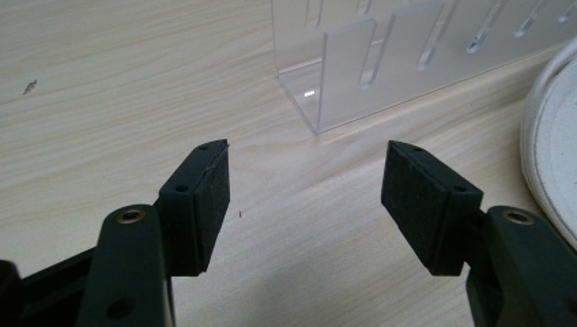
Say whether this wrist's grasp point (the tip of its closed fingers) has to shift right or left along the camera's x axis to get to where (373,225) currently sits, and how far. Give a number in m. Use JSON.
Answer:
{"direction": "right", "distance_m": 0.033}

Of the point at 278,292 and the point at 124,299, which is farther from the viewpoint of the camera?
the point at 278,292

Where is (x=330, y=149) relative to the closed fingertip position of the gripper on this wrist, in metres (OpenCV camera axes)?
(0.015, -0.011, 0.065)

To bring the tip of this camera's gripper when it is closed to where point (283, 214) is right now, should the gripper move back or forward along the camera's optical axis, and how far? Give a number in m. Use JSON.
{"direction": "forward", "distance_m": 0.042}

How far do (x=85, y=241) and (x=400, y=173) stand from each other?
151mm

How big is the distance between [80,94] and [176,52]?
7.5 centimetres

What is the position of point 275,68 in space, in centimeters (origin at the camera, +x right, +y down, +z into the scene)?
(-1.0, -7.1, 22.0)

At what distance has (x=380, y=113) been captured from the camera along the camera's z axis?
0.192 meters

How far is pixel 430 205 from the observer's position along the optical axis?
8.3 centimetres

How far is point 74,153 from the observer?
0.586 feet

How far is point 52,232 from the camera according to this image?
150mm

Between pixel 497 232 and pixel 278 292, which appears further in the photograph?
pixel 278 292

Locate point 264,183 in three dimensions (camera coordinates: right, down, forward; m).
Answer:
(-0.013, 0.011, 0.164)

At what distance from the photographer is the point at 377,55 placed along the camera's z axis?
0.155 meters

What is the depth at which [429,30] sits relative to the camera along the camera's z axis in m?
0.151

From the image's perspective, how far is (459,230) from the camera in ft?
0.259

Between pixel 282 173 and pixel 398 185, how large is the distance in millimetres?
77

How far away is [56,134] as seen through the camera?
0.187 m

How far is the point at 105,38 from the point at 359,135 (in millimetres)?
227

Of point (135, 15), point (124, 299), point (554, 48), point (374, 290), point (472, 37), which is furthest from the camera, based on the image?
point (135, 15)

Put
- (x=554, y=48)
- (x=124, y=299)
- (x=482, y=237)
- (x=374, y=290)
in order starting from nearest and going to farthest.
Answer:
(x=124, y=299), (x=482, y=237), (x=374, y=290), (x=554, y=48)

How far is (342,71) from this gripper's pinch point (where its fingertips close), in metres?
0.061

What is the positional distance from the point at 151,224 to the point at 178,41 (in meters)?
0.217

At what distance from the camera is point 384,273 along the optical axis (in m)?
0.135

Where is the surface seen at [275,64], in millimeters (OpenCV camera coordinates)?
(-9, -70, 209)

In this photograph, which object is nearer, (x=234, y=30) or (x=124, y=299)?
(x=124, y=299)

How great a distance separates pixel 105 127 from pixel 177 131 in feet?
0.159
